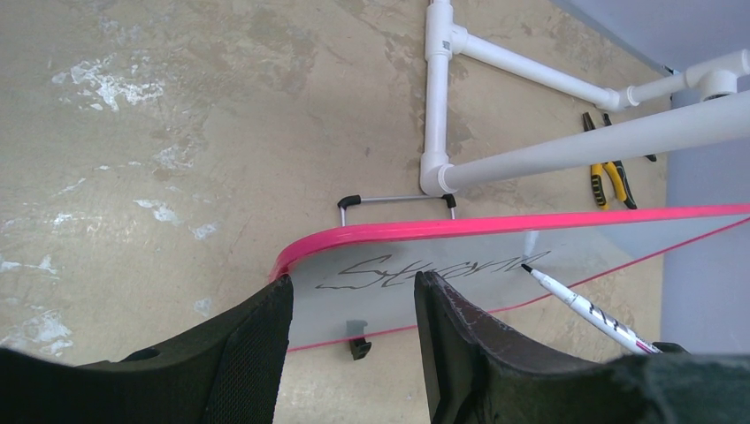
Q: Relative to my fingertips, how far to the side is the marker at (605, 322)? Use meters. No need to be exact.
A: right: 0.14 m
